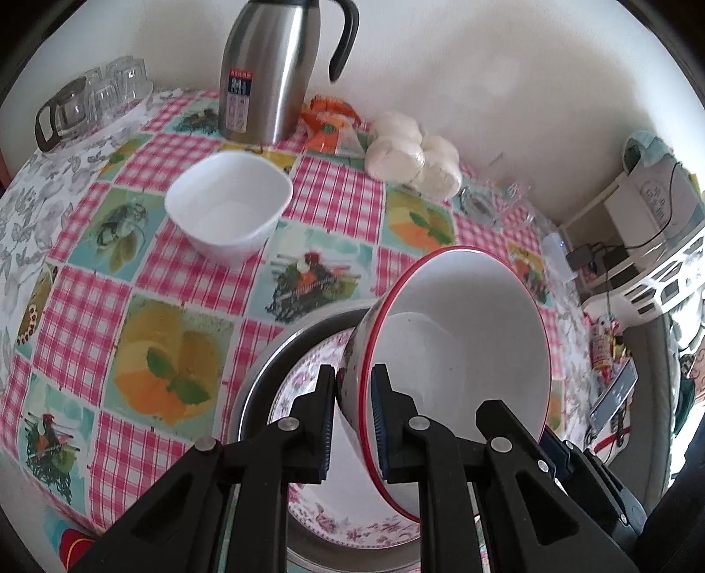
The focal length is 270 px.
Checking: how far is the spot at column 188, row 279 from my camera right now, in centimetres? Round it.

23 cm

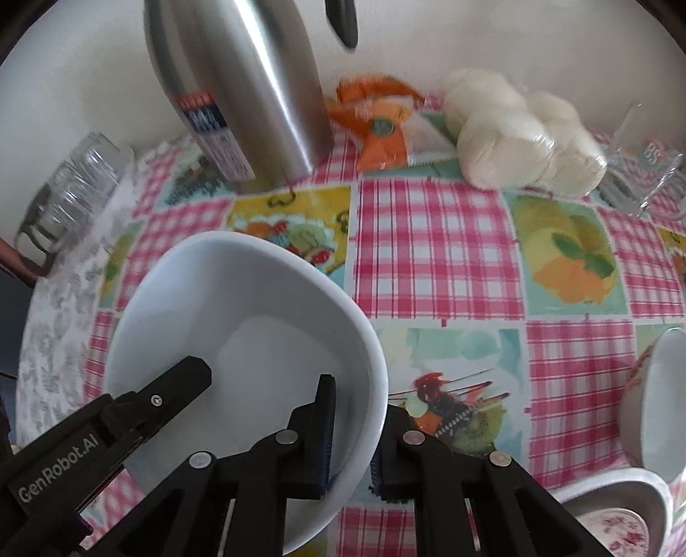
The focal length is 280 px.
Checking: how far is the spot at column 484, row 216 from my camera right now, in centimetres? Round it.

20 cm

